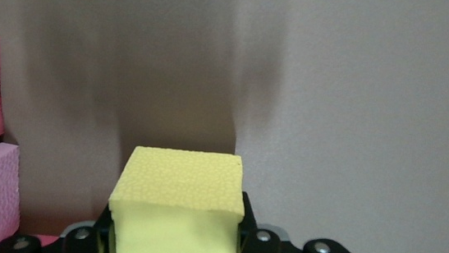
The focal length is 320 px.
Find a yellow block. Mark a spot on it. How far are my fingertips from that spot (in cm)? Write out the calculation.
Where the fingertips would meet: at (181, 218), depth: about 16.4 cm
Yellow block: at (177, 207), depth: about 11.9 cm
Forward = object depth - fingertip depth = 11.9 - 16.4 = -4.5 cm
Right of the fingertips: about 0.2 cm
Down from the fingertips: about -2.1 cm
Straight-line distance = sqrt(forward^2 + right^2 + down^2) = sqrt((-4.5)^2 + 0.2^2 + (-2.1)^2) = 5.0 cm
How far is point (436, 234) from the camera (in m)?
0.199
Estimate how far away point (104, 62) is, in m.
0.179
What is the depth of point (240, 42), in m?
0.174
